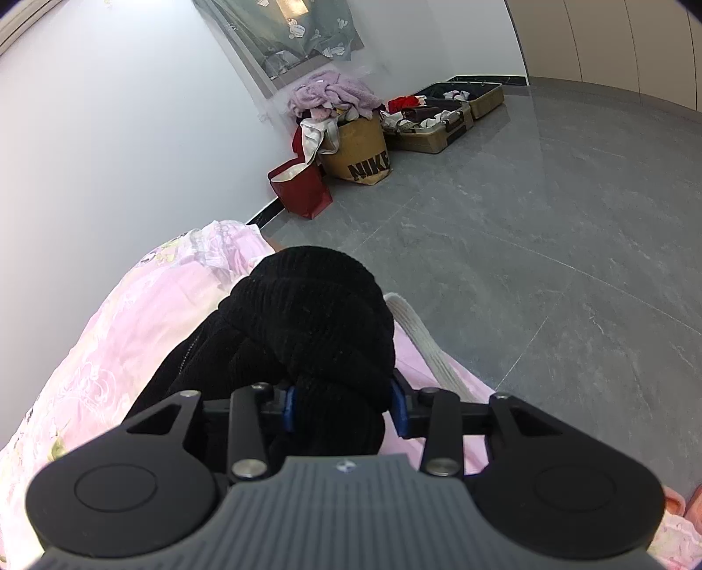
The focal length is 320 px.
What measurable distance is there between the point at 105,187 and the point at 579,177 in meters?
2.117

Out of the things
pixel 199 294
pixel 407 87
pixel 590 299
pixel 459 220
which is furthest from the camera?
pixel 407 87

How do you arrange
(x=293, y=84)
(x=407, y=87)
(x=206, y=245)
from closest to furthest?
(x=206, y=245) → (x=293, y=84) → (x=407, y=87)

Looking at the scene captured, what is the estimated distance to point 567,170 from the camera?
3.630 ft

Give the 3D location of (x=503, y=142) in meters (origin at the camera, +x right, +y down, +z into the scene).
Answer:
(0.802, -0.785, 1.416)

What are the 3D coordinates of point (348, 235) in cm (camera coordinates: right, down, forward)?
(0.9, -26.7, 143.0)

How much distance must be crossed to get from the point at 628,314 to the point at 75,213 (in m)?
2.168

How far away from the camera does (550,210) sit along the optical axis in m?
1.021

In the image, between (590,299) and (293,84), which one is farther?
(293,84)

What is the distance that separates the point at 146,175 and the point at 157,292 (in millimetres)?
1299

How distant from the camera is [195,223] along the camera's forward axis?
155.8 cm

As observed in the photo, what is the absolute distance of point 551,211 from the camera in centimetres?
101.4

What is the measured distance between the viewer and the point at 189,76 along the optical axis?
1253mm

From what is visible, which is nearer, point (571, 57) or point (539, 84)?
point (571, 57)

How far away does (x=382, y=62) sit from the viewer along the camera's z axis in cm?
176.8

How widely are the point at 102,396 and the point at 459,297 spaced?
932mm

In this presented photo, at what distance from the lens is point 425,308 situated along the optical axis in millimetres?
1001

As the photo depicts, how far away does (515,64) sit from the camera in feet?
5.494

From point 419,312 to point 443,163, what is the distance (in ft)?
2.948

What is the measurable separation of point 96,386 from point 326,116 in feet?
4.837

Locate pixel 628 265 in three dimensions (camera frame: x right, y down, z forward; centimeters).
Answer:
(88.0, -9.8, 74.4)

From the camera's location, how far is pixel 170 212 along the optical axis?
1454 mm

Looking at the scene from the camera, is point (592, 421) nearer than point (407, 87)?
Yes
